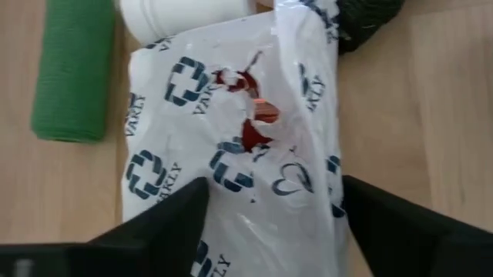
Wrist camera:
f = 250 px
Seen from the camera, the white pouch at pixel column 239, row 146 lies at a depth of 105 millimeters.
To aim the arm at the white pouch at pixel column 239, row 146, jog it 14 millimeters to the left and 17 millimeters up.
